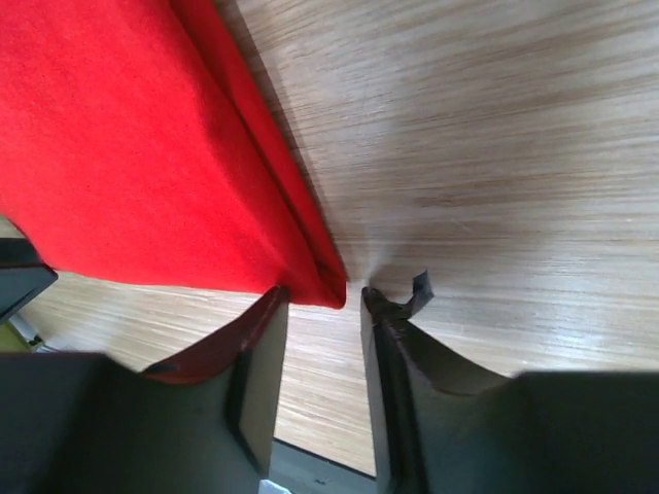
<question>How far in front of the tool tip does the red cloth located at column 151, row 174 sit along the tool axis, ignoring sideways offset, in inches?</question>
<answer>1.3 inches</answer>
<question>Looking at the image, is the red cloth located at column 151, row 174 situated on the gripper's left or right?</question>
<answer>left</answer>
